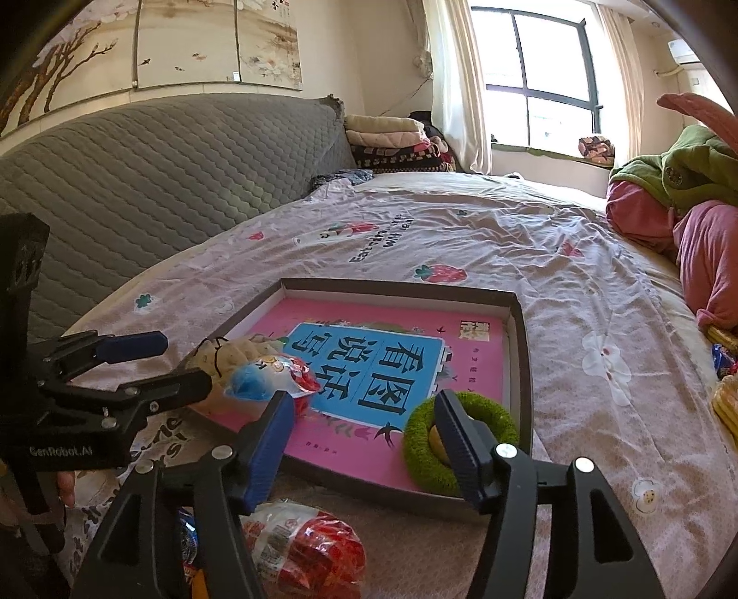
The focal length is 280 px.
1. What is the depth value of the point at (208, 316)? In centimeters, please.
Around 36.0 cm
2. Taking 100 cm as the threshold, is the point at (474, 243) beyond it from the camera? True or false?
False
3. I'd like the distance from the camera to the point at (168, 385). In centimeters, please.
Around 11.5 cm
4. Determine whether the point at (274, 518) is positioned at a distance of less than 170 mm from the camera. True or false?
True
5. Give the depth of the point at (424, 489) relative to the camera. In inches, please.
Around 5.8 in
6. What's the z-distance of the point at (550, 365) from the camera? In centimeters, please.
Around 22.4 cm
